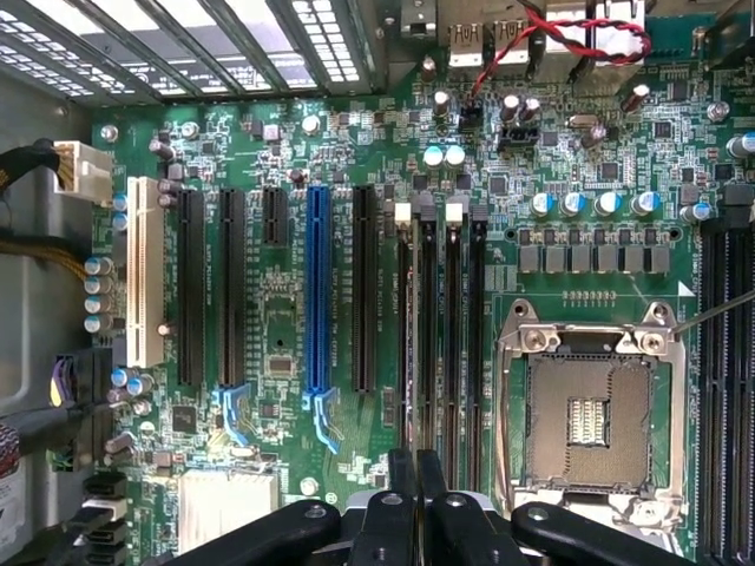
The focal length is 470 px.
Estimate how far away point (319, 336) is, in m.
0.20
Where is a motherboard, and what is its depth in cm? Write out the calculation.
Position in the image: (345, 280)
Edge pixels: (90, 310), (712, 303)
Span in pixels = √((712 − 90)² + (310 − 303)²) = 622 px
Actual span ≈ 27.2 cm
Distance from the camera = focal length × actual span ÷ span in pixels = 470 × 27.2 ÷ 622 = 20.6 cm
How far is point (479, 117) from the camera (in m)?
0.19
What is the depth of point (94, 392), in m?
0.21
